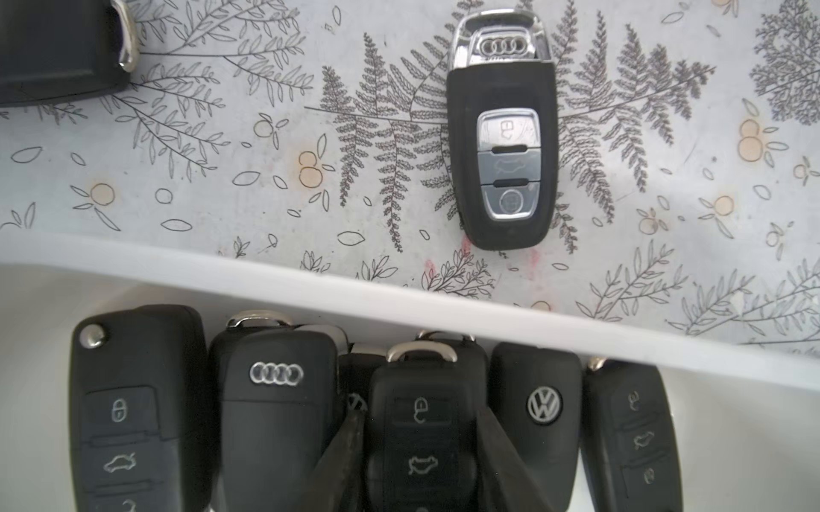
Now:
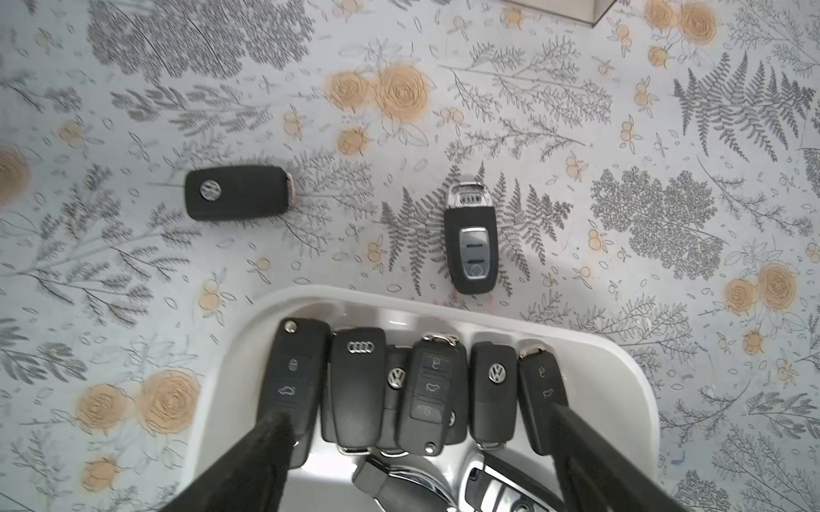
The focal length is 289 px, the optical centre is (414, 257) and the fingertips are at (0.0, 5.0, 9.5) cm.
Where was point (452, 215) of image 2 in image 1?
[464, 83]
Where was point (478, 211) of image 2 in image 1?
[518, 72]
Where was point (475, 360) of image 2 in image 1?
[500, 373]
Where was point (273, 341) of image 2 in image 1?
[70, 363]
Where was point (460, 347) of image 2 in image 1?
[474, 352]
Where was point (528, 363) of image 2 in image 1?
[606, 383]
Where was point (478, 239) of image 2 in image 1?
[517, 134]
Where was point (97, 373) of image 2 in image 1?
out of view
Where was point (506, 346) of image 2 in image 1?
[563, 352]
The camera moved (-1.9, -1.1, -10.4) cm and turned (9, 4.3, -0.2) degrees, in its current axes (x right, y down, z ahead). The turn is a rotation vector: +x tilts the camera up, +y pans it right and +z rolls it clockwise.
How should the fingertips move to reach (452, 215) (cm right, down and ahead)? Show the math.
In image 1: (464, 83)
Lens distortion: small
Corrected for the turn = (464, 83) rotated by (-9, -4.3, 0.2) degrees = (439, 141)
Disparity in y = 141 - 215 = -74 px
Pixels from centre = 141 - 257 = -116 px
Depth = (focal length * move down - pixels from centre * move ahead) / disparity = (289 * (-1.1) - (-116) * (-10.4)) / (-74) = (-317.9 - 1206.4) / (-74) = -1524.3 / (-74) = 20.6 cm
Right of the camera = (x - centre x) * depth / focal length = (452 - 414) * 20.6 / 289 = 2.7 cm
Down from the camera = (y - centre y) * depth / focal length = (215 - 257) * 20.6 / 289 = -3.0 cm
Offset = (right, down, depth) - fingertips = (2.7, -3.0, 20.6) - (0.0, 5.0, 9.5) = (2.7, -8.0, 11.1) cm
Would the fingertips close on that exact spot? no
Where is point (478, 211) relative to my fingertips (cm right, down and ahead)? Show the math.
In image 1: (518, 72)
Lens distortion: small
Corrected for the turn = (518, 72) rotated by (-9, -4.3, 0.2) degrees = (487, 134)
Disparity in y = 134 - 211 = -77 px
Pixels from centre = 134 - 257 = -123 px
Depth = (focal length * move down - pixels from centre * move ahead) / disparity = (289 * (-1.1) - (-123) * (-10.4)) / (-77) = (-317.9 - 1279.2) / (-77) = -1597.1 / (-77) = 20.7 cm
Right of the camera: about 4.6 cm
Down from the camera: about -3.1 cm
Offset = (right, down, depth) - fingertips = (4.6, -3.1, 20.7) - (0.0, 5.0, 9.5) = (4.6, -8.1, 11.2) cm
Would the fingertips close on that exact spot? no
